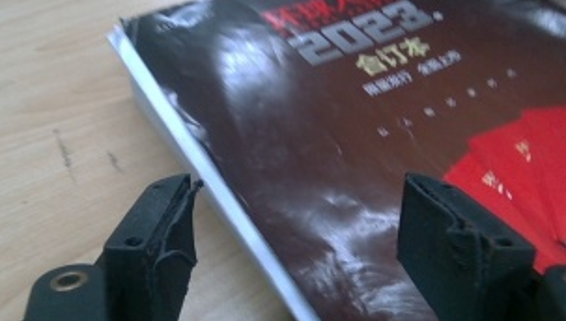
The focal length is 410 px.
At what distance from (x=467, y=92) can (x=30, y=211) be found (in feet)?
0.674

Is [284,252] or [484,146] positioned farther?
[484,146]

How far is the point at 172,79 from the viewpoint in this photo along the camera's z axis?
179 millimetres

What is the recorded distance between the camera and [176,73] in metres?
0.182

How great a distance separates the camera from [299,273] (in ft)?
0.417

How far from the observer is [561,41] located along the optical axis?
0.210 metres

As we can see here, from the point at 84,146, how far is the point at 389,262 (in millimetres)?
160

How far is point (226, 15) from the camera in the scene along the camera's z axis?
21.3 cm

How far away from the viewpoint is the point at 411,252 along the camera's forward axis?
8.8 centimetres

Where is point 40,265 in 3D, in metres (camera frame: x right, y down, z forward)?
(-0.103, 0.045, 0.162)

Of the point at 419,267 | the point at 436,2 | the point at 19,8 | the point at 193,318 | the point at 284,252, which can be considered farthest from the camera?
the point at 19,8

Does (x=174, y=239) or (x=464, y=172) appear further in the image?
(x=464, y=172)

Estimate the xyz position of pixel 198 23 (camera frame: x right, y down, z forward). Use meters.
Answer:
(-0.044, -0.070, 0.208)

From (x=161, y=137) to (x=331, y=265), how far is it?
0.120 meters

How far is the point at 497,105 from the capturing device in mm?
181

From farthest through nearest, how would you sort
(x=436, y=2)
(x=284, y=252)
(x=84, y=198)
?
(x=436, y=2)
(x=84, y=198)
(x=284, y=252)

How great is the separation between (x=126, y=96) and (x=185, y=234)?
172 millimetres

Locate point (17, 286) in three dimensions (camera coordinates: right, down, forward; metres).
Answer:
(-0.109, 0.052, 0.155)

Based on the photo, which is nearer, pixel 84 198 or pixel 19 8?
pixel 84 198

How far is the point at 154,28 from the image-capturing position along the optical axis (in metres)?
0.202

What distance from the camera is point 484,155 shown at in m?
0.162

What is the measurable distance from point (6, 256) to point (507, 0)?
11.05 inches

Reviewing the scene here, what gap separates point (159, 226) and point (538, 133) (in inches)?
6.37
